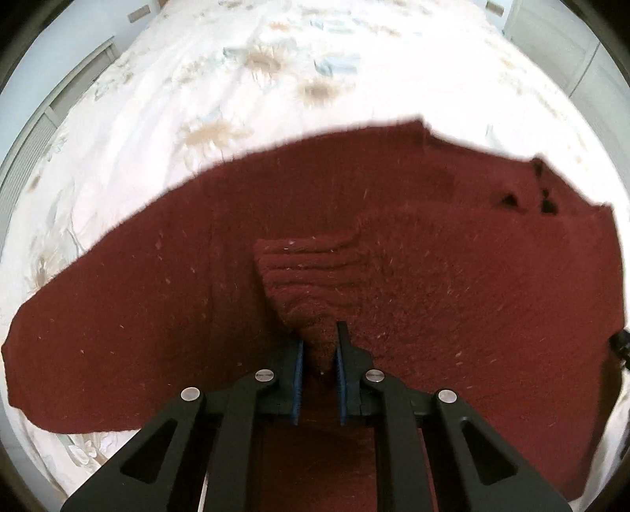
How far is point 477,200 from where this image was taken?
153mm

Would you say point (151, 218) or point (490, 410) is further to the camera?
point (151, 218)

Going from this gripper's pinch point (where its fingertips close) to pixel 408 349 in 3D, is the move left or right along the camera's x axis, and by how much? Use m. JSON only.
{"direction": "right", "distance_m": 0.053}

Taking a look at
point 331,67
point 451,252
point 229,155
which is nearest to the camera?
point 451,252

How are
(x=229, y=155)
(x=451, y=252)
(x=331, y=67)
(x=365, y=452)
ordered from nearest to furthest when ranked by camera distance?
(x=365, y=452), (x=451, y=252), (x=229, y=155), (x=331, y=67)

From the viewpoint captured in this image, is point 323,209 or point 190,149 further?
point 190,149

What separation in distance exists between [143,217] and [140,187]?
0.163 ft

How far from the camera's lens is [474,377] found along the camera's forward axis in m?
0.12

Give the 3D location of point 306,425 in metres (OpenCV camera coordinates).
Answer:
(-0.006, 0.087, 0.112)

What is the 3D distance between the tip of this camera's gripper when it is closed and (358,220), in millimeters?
69

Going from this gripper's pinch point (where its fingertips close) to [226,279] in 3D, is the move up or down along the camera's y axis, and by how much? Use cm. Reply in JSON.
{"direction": "up", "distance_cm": 2.7}

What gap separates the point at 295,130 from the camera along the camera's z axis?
18.4cm

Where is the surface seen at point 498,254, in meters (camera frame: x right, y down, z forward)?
(0.133, -0.009, 0.140)

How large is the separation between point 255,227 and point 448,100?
0.885ft

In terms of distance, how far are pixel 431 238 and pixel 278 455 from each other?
16.4 centimetres

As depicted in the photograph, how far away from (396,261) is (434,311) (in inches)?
1.49

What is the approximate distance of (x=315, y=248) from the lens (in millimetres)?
139

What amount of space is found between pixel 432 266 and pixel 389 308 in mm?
38

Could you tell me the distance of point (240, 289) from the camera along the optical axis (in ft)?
0.44

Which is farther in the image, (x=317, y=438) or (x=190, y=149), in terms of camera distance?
(x=190, y=149)

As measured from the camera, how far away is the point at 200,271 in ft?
0.45

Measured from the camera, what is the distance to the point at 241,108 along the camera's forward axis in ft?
0.65

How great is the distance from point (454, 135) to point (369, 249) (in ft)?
0.55

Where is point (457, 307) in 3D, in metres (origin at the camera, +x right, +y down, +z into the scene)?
(0.087, 0.026, 0.130)

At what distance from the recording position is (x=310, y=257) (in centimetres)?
13.7

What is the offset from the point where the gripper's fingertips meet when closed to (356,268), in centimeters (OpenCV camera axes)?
(2.2, -3.3, 0.5)

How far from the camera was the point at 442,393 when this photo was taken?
0.07 m
